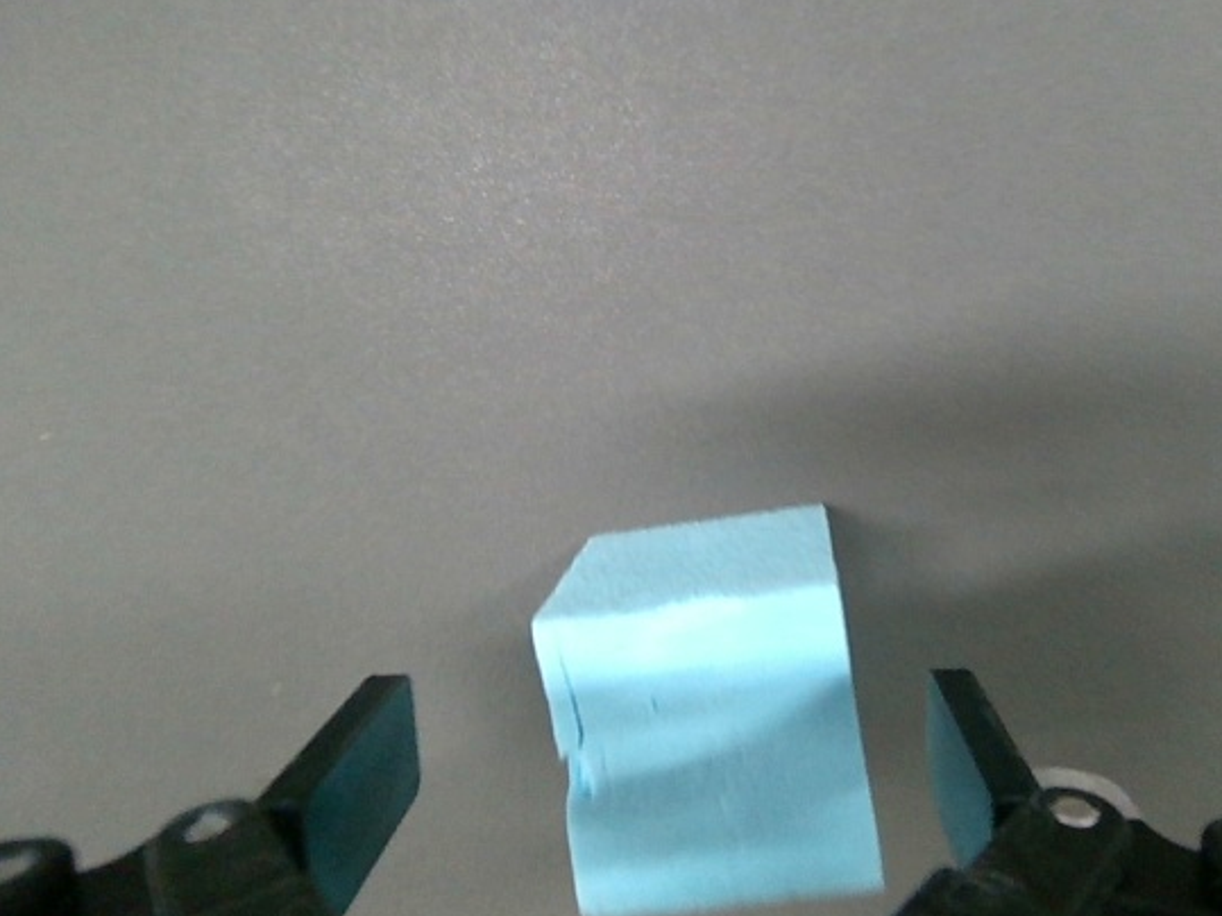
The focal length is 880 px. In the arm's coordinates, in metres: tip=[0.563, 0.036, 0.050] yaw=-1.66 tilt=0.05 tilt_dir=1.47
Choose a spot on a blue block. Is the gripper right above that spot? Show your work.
Blue block: pixel (713, 717)
Spot straight below the gripper: (675, 729)
Gap right in the picture: about 0.008 m
Gap up in the picture: about 0.007 m
Picture right, in the arm's axes = (cos(yaw), sin(yaw)) = (cos(-1.66), sin(-1.66)) = (-0.089, -0.996)
Picture up, in the arm's axes = (-sin(yaw), cos(yaw)) = (0.996, -0.089)
Move = gap right * picture right + gap up * picture up = 0.008 * (-0.089, -0.996) + 0.007 * (0.996, -0.089) = (0.006, -0.009) m
New position = tip + move = (0.563, 0.036) + (0.006, -0.009) = (0.569, 0.027) m
Length of the move = sqrt(0.006^2 + (-0.009)^2) = 0.011 m
Lined up (within 0.02 m)? 0.011 < 0.02, so yes
